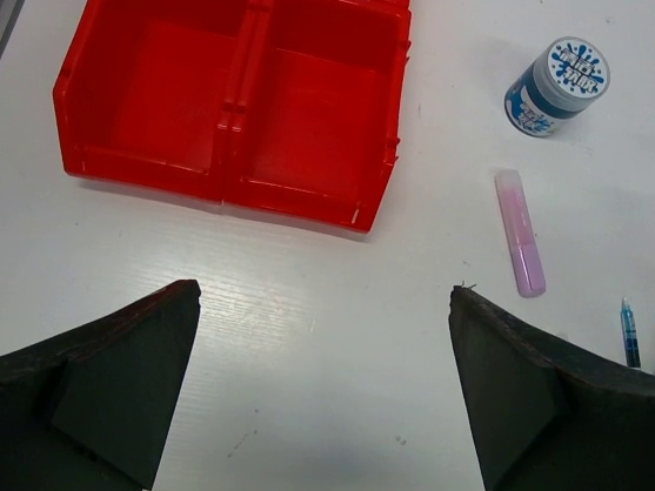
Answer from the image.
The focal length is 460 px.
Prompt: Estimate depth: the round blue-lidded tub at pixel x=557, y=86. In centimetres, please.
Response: 38.5 centimetres

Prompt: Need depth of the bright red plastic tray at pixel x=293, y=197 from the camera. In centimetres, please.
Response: 35.9 centimetres

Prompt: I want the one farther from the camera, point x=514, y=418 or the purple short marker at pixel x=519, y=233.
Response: the purple short marker at pixel x=519, y=233

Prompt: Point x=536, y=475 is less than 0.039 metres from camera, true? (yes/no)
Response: no

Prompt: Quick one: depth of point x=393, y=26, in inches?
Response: 14.6 inches

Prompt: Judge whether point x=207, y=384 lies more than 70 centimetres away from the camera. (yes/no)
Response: no

